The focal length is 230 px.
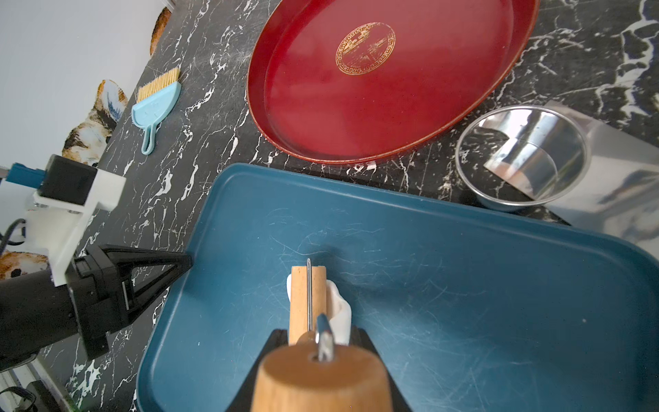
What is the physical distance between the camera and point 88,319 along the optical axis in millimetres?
191

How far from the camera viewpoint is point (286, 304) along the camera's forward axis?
20.8cm

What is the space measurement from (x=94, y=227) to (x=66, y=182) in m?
0.25

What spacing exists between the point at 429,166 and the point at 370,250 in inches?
3.29

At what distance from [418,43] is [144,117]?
0.43 meters

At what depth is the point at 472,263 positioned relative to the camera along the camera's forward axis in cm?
16.4

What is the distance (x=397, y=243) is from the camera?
7.34 inches

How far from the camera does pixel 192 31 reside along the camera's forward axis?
41.2 cm

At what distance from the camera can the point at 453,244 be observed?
0.562ft

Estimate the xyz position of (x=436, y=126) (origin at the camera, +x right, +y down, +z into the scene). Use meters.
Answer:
(0.101, -0.066, 0.199)

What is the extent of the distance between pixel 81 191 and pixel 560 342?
0.36m

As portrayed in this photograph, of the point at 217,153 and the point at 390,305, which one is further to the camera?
the point at 217,153

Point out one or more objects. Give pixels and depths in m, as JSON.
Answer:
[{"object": "dough", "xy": [338, 306], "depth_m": 0.168}]

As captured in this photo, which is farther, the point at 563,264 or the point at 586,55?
the point at 586,55

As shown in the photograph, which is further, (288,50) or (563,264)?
(288,50)

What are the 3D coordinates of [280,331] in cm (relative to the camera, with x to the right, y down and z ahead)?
(-1.6, 4.8, 9.6)

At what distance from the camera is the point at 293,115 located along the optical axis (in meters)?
0.27

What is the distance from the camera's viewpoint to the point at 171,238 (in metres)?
0.29
